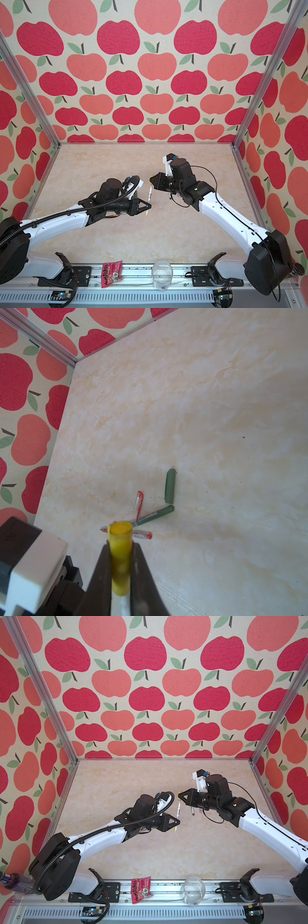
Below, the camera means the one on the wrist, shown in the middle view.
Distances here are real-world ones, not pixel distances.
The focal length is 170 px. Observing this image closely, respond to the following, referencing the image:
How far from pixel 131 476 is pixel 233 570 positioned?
0.22 metres

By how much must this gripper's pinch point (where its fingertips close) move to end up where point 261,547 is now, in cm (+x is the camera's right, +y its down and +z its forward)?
(15.1, 5.3, 15.8)

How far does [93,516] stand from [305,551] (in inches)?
14.56

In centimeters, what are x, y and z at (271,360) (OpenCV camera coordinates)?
(17.0, -14.2, 29.0)

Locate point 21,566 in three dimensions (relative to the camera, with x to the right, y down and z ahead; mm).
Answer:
(-76, 57, 89)

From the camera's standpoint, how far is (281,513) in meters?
0.25

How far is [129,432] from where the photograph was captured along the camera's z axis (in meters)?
0.41

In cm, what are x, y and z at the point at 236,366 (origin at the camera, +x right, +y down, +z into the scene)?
(13.3, -15.1, 31.5)

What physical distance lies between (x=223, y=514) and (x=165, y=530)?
0.10 metres

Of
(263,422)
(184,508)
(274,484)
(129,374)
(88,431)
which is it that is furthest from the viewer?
(88,431)

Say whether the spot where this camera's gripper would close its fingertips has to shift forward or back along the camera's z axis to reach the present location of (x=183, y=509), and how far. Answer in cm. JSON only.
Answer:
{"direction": "forward", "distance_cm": 21.7}

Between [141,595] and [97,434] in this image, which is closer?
[141,595]

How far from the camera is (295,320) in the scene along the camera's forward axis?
0.937 ft

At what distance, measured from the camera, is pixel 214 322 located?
35.4 centimetres

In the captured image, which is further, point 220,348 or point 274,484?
point 220,348

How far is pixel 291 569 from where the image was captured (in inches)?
9.33

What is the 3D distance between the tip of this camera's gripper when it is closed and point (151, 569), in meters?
0.26

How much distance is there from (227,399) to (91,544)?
404 mm

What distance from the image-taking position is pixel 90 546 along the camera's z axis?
1.321 ft

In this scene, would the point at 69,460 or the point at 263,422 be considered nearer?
the point at 263,422

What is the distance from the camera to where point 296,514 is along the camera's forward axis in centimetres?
24.4

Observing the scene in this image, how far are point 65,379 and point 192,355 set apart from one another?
581 mm

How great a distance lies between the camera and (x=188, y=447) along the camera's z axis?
330 millimetres

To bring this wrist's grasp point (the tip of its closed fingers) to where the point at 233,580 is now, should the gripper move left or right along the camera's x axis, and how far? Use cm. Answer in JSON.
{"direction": "right", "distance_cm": 12.1}

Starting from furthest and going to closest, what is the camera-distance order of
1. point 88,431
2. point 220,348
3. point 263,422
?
1. point 88,431
2. point 220,348
3. point 263,422

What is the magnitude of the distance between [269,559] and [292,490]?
8.3cm

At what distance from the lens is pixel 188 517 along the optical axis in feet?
1.00
